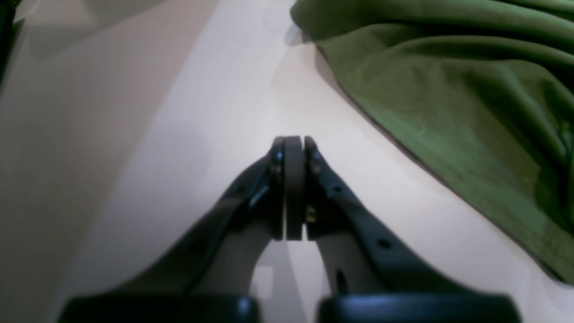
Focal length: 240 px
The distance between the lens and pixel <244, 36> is twenty-three centimetres.
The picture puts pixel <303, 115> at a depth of twenty centimetres.
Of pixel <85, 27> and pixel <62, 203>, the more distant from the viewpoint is pixel <85, 27>.
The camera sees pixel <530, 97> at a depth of sixteen centimetres.
